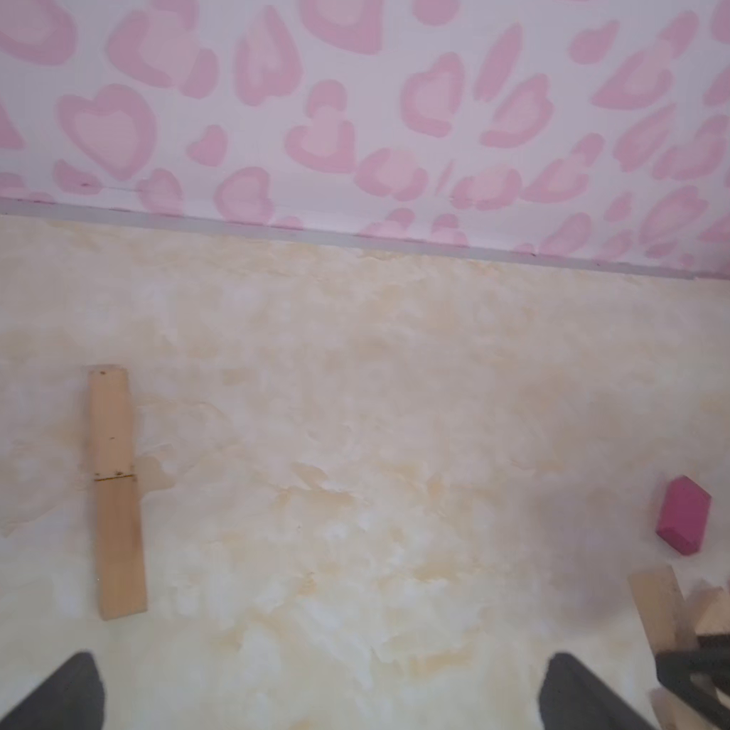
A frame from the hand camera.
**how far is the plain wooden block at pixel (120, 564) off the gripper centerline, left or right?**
11.6cm left

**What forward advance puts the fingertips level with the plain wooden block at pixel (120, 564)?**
Around 14.4cm

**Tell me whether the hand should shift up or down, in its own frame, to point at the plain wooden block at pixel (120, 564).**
Down

